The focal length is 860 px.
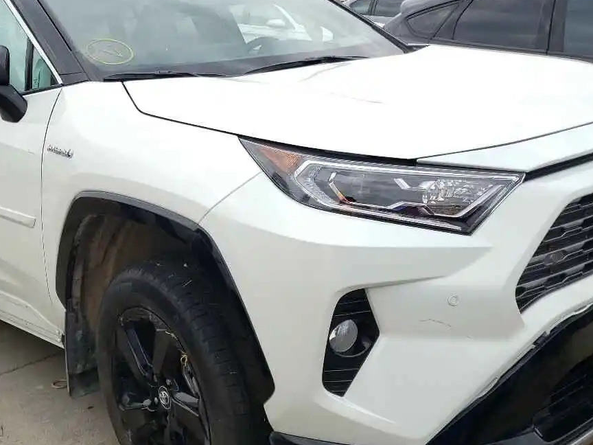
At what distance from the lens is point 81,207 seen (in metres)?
2.58

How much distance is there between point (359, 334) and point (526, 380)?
392 mm

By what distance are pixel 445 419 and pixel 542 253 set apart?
45 centimetres

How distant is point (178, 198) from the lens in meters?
2.24

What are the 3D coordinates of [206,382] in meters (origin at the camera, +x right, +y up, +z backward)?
(-0.23, -0.41, -2.23)

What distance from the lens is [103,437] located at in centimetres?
317

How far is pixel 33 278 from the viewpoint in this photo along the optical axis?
2.95 metres

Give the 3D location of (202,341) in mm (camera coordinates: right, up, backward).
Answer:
(-240, -303, -2222)

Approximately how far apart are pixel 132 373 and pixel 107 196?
1.86 feet

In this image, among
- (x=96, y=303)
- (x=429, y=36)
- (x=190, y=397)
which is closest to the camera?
(x=190, y=397)

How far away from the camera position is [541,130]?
7.11 feet

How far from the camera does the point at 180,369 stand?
96.9 inches

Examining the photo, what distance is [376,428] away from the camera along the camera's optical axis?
2045 millimetres

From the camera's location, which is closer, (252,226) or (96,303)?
(252,226)

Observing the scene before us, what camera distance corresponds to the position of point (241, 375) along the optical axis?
2.20 m

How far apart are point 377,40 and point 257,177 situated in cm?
168

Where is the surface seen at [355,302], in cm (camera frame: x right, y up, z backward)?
(14, -18, -202)

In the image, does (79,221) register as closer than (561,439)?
No

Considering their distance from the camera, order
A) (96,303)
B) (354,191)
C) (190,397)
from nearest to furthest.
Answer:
(354,191) → (190,397) → (96,303)

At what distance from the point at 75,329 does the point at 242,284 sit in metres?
0.97

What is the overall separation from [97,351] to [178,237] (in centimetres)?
69

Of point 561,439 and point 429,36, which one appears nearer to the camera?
point 561,439

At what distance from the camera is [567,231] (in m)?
2.08
